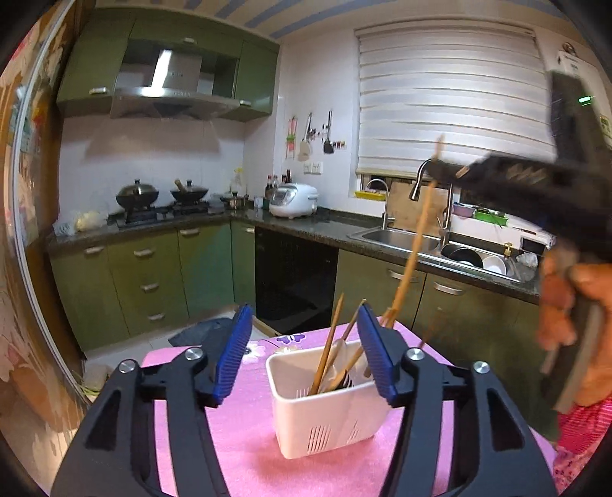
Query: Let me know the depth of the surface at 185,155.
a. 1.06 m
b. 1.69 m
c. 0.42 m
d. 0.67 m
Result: b
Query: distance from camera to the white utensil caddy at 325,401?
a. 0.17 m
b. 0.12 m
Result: a
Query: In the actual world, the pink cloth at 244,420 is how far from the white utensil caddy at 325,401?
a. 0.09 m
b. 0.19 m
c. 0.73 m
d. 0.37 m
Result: b
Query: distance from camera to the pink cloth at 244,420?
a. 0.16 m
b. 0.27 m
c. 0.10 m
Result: b
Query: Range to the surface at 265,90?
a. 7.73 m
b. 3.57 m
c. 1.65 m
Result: c
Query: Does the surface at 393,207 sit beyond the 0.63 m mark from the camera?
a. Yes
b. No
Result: a
